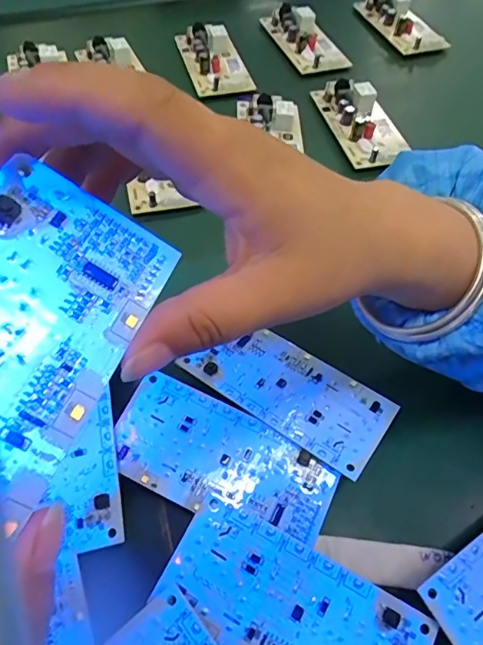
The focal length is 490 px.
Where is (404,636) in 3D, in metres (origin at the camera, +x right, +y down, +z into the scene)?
(0.070, 0.135, 0.213)

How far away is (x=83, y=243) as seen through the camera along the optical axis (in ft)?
0.471

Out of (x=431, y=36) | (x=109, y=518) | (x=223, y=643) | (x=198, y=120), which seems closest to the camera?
(x=198, y=120)

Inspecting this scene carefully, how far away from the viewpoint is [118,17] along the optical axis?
1.750ft

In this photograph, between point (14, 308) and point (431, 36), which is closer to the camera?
point (14, 308)

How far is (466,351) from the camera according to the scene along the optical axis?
0.657ft

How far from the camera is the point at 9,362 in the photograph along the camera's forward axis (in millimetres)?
126

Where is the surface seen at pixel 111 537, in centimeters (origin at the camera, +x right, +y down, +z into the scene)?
(-6.1, 10.1, 23.1)

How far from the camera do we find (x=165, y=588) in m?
0.217

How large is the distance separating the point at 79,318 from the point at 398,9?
1.748 feet

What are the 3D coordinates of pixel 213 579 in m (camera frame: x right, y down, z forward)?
(-0.012, 0.115, 0.222)

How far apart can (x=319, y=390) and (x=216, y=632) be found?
0.411ft

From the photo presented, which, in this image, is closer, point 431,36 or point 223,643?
point 223,643

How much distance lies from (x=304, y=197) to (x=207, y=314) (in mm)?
45

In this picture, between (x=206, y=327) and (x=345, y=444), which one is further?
(x=345, y=444)

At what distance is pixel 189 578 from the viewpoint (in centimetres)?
22.2

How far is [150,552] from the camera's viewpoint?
0.230 m

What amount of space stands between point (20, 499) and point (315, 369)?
0.192m

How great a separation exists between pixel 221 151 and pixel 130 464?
6.84 inches

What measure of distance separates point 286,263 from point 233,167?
0.103 ft

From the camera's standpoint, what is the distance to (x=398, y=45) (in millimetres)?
498

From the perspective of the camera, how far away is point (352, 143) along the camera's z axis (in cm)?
40.8

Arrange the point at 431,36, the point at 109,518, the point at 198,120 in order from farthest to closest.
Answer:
the point at 431,36
the point at 109,518
the point at 198,120
